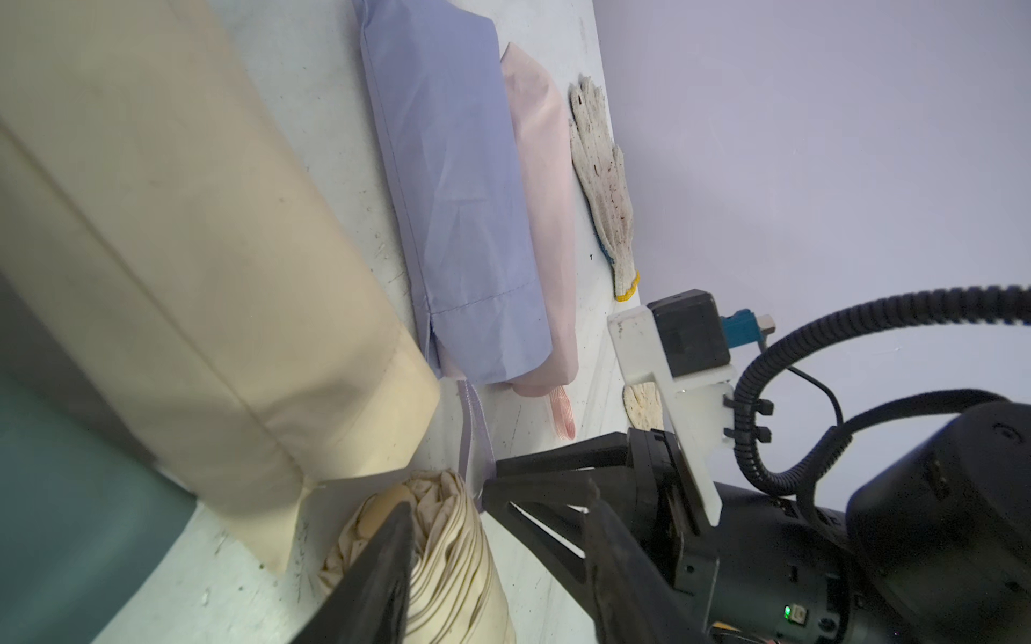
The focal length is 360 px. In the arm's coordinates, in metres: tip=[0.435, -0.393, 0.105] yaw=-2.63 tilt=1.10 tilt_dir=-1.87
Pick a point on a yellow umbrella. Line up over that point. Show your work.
Yellow umbrella: pixel (447, 556)
Going straight down, the gripper lands at: (339, 480)
Offset right in the image ≈ 0.026 m
Offset up in the image ≈ -0.026 m
Image right, in the arm's axes = (cos(yaw), sin(yaw)) = (cos(-2.63), sin(-2.63)) = (-0.872, -0.490)
Image up, in the arm's axes = (-sin(yaw), cos(yaw)) = (0.490, -0.872)
Move = offset right × image right + offset up × image up = 0.026 × (-0.872, -0.490) + (-0.026) × (0.490, -0.872) = (-0.035, 0.010) m
Goal = tip + move = (0.435, -0.393) + (-0.035, 0.010) = (0.400, -0.383) m
Distance to move = √((-0.035)² + 0.010²) = 0.036 m
Lined up before the move (within 0.02 m)? 0.036 ≥ 0.02, so no
